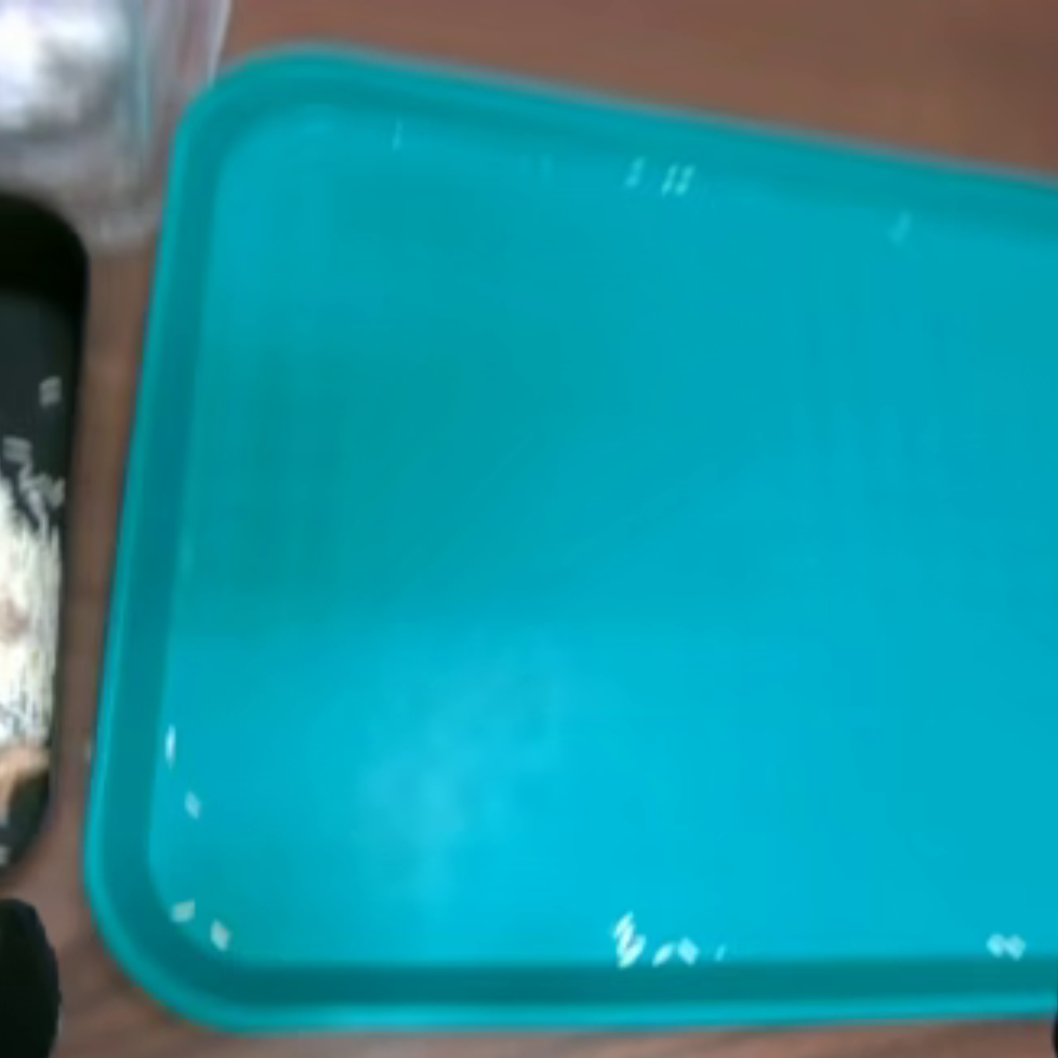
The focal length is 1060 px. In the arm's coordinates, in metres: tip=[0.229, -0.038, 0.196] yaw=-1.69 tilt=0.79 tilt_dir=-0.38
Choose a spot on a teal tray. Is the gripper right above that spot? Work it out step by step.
Teal tray: pixel (722, 644)
Where the gripper would land: (365, 925)
Error right in the image ~ 0.106 m
Error up in the image ~ 0.086 m
Image right, in the arm's axes = (cos(yaw), sin(yaw)) = (cos(-1.69), sin(-1.69)) = (-0.119, -0.993)
Image up, in the arm's axes = (-sin(yaw), cos(yaw)) = (0.993, -0.119)
Move = error right * image right + error up * image up = 0.106 * (-0.119, -0.993) + 0.086 * (0.993, -0.119) = (0.073, -0.115) m
Goal = tip + move = (0.229, -0.038) + (0.073, -0.115) = (0.302, -0.153) m
Length of the move = sqrt(0.073**2 + (-0.115)**2) = 0.136 m
Lined up (within 0.02 m)? 0.136 >= 0.02, so no
